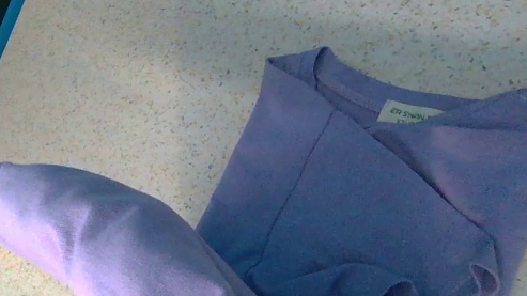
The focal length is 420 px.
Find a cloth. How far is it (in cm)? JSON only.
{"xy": [380, 235], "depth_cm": 24.9}
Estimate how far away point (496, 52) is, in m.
0.243
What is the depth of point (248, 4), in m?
0.361
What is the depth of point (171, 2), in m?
0.422
